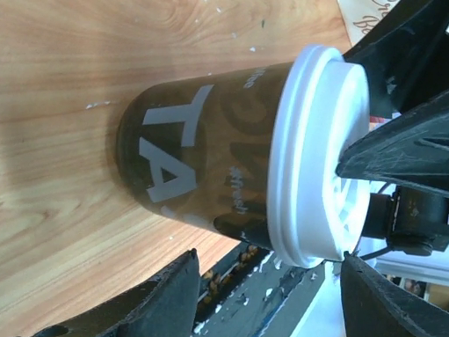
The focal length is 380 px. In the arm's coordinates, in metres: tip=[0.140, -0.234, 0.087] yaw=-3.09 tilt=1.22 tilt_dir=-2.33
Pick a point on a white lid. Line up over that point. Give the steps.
White lid: at (316, 202)
Spot straight below the gripper: (118, 234)
Gap right in the image ≈ -0.011 m (as if seen from straight overhead; perspective puts the point's pixel right of the landing spot)
Gap up in the image ≈ 0.026 m
Image right, in the arm's axes = (cos(yaw), sin(yaw)) = (cos(-3.09), sin(-3.09)) = (-0.999, -0.052)
Image up, in the arm's axes = (-sin(yaw), cos(yaw)) = (0.052, -0.999)
Move = gap right × image right + gap up × image up = -0.011 × (-0.999, -0.052) + 0.026 × (0.052, -0.999) = (0.012, -0.025) m
Goal = tip + move = (0.140, -0.234) + (0.012, -0.025) = (0.152, -0.259) m
Length of the move = √(0.012² + (-0.025)²) = 0.028 m
Lined up before moving (within 0.02 m)? 0.028 ≥ 0.02, so no
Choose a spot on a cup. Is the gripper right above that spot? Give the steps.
Cup: at (234, 138)
Spot straight below the gripper: (118, 234)
Gap right in the image ≈ -0.011 m (as if seen from straight overhead; perspective puts the point's pixel right of the landing spot)
Gap up in the image ≈ 0.047 m
Image right, in the arm's axes = (cos(yaw), sin(yaw)) = (cos(-3.09), sin(-3.09)) = (-0.999, -0.052)
Image up, in the arm's axes = (-sin(yaw), cos(yaw)) = (0.052, -0.999)
Move = gap right × image right + gap up × image up = -0.011 × (-0.999, -0.052) + 0.047 × (0.052, -0.999) = (0.013, -0.046) m
Goal = tip + move = (0.140, -0.234) + (0.013, -0.046) = (0.153, -0.280) m
Length of the move = √(0.013² + (-0.046)²) = 0.048 m
Lined up (within 0.02 m)? 0.048 ≥ 0.02, so no
